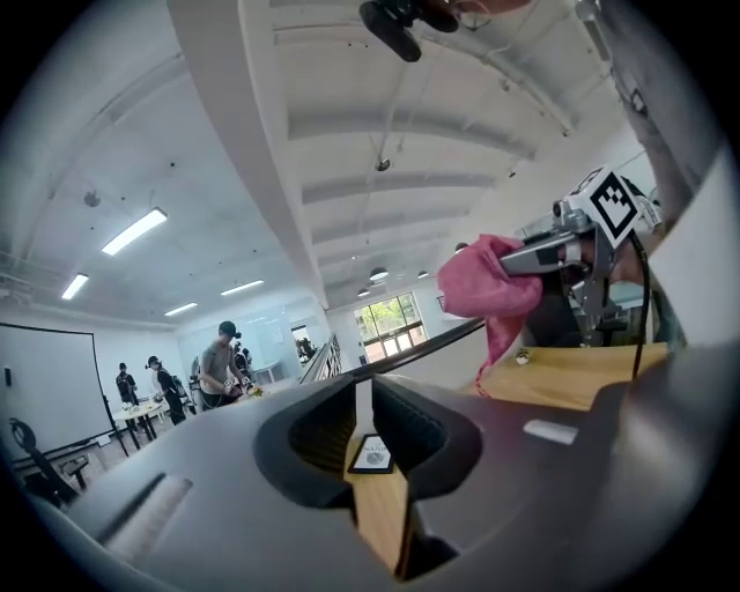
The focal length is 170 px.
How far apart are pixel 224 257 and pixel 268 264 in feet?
4.189

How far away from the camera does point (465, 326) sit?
0.917 m

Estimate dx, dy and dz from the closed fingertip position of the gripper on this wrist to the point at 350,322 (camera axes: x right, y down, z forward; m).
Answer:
(-0.489, 0.973, 5.832)

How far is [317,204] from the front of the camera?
3393mm

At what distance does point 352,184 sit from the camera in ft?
10.640

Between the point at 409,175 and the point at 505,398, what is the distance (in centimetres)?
427.6

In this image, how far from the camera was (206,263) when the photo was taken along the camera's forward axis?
3.571 m

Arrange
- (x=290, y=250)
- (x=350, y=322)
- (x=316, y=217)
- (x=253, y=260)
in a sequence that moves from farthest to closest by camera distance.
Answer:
(x=350, y=322), (x=253, y=260), (x=316, y=217), (x=290, y=250)

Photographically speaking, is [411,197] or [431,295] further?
[431,295]

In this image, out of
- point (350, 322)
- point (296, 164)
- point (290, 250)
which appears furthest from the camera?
point (350, 322)

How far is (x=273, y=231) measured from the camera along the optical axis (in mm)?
1373

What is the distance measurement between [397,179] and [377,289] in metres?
3.726

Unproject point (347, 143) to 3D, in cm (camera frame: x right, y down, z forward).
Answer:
(-27.2, -233.7, 224.8)

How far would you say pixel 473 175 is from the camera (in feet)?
12.492

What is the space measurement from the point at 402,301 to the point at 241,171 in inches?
237.14

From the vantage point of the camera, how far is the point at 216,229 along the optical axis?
2.769 metres

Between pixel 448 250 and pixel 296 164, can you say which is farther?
pixel 448 250

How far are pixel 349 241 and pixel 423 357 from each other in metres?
4.819

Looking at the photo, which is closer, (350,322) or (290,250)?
(290,250)

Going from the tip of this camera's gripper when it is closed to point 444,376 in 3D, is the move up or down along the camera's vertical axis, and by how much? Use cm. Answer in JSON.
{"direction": "down", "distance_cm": 35.3}

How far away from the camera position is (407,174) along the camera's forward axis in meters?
3.394

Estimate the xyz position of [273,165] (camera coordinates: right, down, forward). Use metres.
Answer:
(-0.511, -0.709, 0.784)

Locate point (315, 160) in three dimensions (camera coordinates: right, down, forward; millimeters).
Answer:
(-804, -2146, 2374)

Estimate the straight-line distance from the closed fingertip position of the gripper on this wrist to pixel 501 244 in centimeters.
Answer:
21.7

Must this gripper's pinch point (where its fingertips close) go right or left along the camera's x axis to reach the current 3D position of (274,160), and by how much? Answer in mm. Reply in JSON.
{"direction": "left", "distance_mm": 512}

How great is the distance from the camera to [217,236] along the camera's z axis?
9.699 feet

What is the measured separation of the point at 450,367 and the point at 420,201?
16.031 ft
